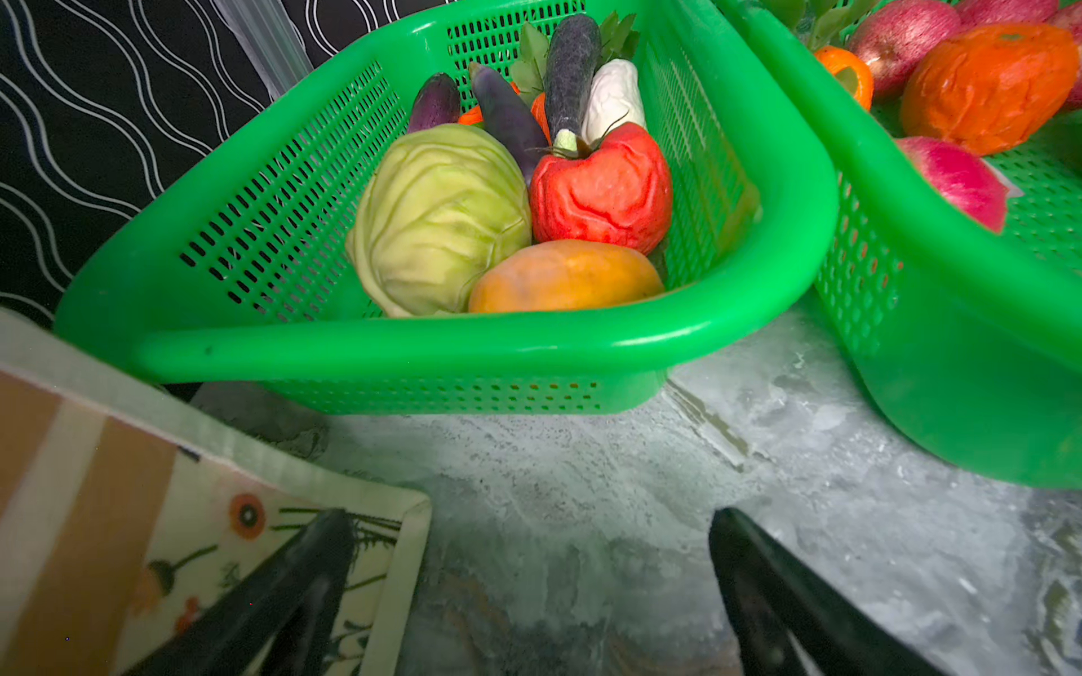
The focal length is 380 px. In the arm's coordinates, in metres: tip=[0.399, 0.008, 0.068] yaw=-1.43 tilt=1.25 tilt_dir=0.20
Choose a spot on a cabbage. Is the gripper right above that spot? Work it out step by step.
Cabbage: at (439, 217)
Going straight down, the gripper lands at: (558, 589)
Offset right in the picture ≈ -0.031 m
Offset up in the picture ≈ 0.105 m
Picture right, in the arm's axes = (cos(yaw), sin(yaw)) = (cos(-1.43), sin(-1.43)) = (0.140, -0.990)
Picture up, in the arm's axes = (-sin(yaw), cos(yaw)) = (0.990, 0.140)
Move = offset right × picture right + offset up × picture up = -0.031 × (0.140, -0.990) + 0.105 × (0.990, 0.140) = (0.100, 0.045) m
New position = tip + move = (0.399, 0.008) + (0.100, 0.045) = (0.499, 0.053) m
Length of the move = √(0.100² + 0.045²) = 0.110 m
Lined up (within 0.02 m)? 0.110 ≥ 0.02, so no
